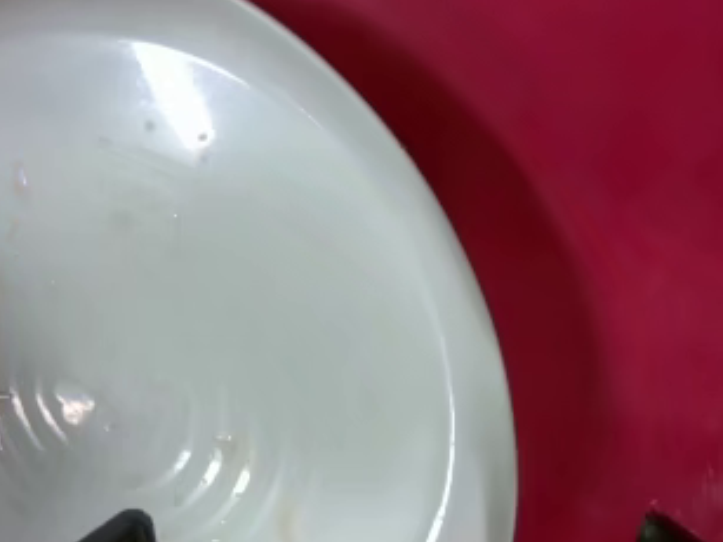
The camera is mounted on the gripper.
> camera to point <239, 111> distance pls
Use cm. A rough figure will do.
14 cm
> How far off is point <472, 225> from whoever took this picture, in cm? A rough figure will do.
14 cm
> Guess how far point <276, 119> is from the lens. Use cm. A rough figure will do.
14 cm
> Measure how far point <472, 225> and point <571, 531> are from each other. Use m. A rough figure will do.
0.06 m
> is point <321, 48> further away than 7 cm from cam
yes
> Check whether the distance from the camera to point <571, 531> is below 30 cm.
yes
